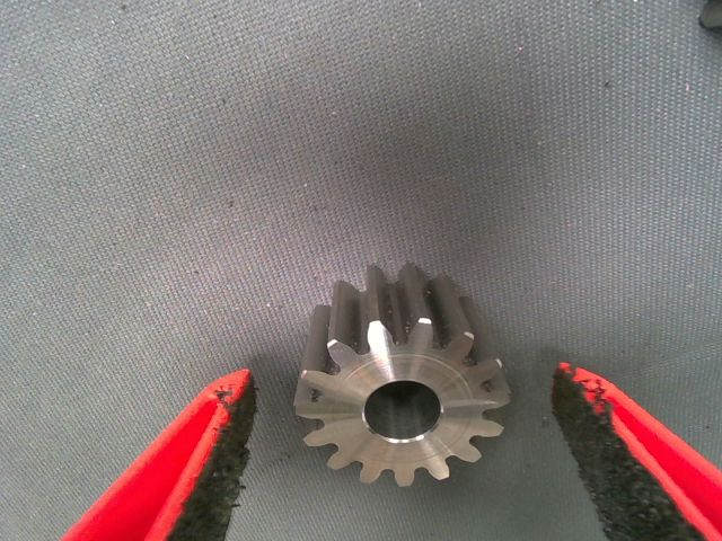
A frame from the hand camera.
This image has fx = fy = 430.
> The smaller gear seen at (397,396) is how far from the camera? No need to be exact. Don't use digits.
Ten centimetres
> How far into the scene is the surface at (607,377), counting from the camera? No need to be exact. Don't use digits.
Eleven centimetres
> distance from the surface at (325,115) to the smaller gear seen at (397,396)? No need to be exact. Don't use digits.
Six centimetres
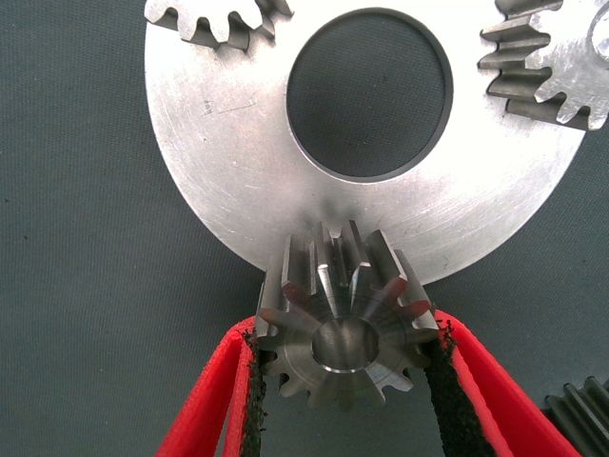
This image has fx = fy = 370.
> The larger gear seen at (347,328) is how far from the camera? No need to be exact. Don't use digits.
Eight centimetres
> How far into the scene is the round silver plate seen at (238,172), counting from the camera? No need to be exact. Don't use digits.
Twelve centimetres
> distance from the surface at (324,138) to the surface at (582,131)? No need to be exact. Don't use digits.
Eight centimetres
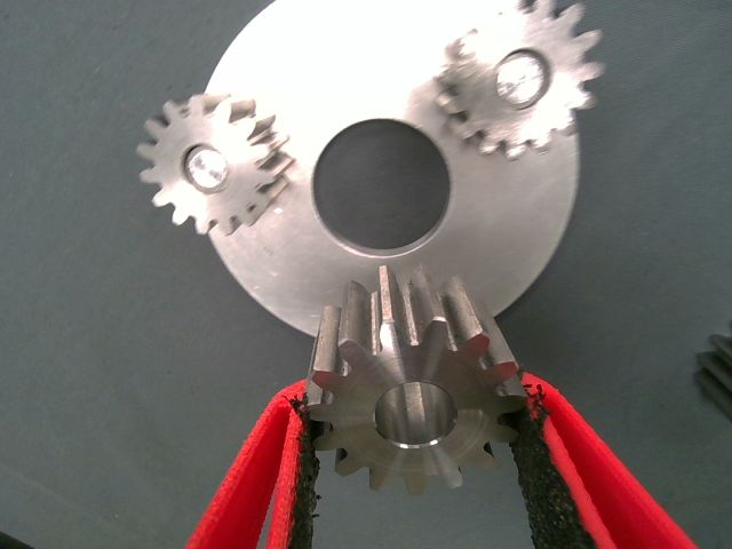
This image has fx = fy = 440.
> The surface at (689,450) is how far from the camera? No need to be exact. Don't use digits.
Twenty-one centimetres
> How far into the scene is the surface at (646,404), counting from the camera? No need to be exact. Don't use digits.
Twenty centimetres
> distance from the surface at (38,388) to the surface at (646,404)? No need to be exact. Don't use digits.
Twenty-nine centimetres
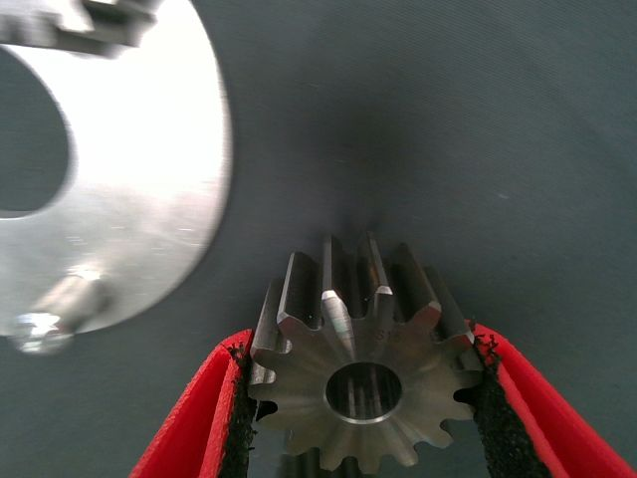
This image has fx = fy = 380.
> The round plate seen at (150,198) is how far from the camera? No need to be exact. Don't use digits.
Eleven centimetres
> How far into the scene is the surface at (597,204), counting from the camera? No need to be exact. Don't use digits.
Fourteen centimetres
> distance from the surface at (554,407) to the round plate seen at (150,198)? No need to be exact. Don't use digits.
Eleven centimetres
